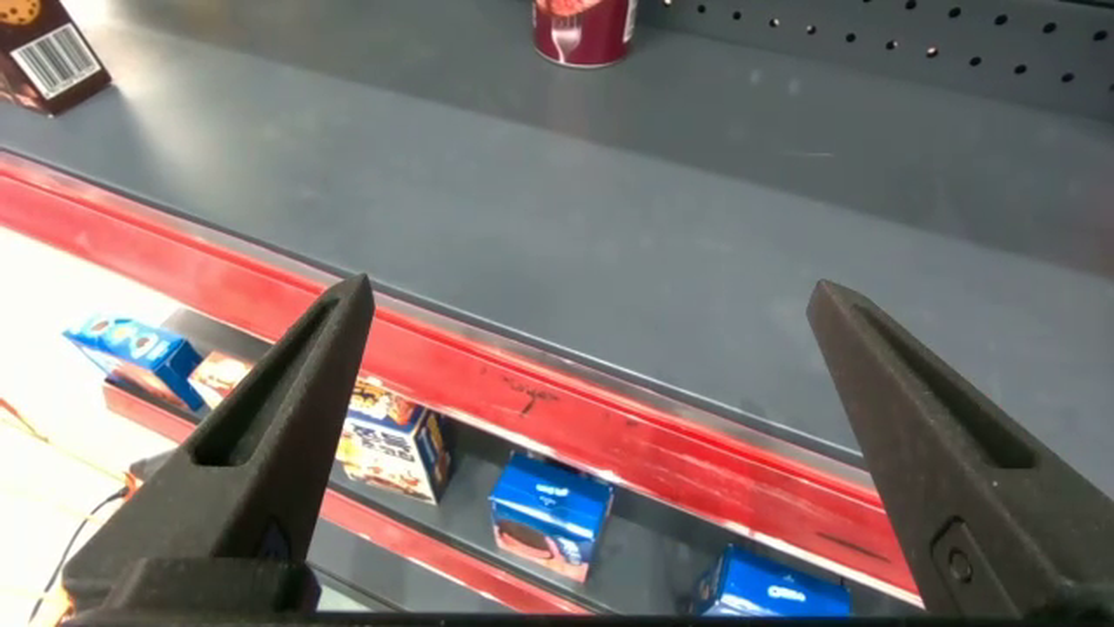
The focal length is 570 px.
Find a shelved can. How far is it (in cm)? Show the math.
Pixel: (583, 26)
Edges: (533, 33), (632, 33)
Size in pixels = 632 - 533 = 99 px
Actual size ~ 7.1 cm
Depth = focal length * actual size / size in pixels = 570 * 7.1 / 99 = 40.9 cm
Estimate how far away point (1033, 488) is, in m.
0.07
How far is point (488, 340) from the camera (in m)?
0.27
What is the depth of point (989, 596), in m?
0.07
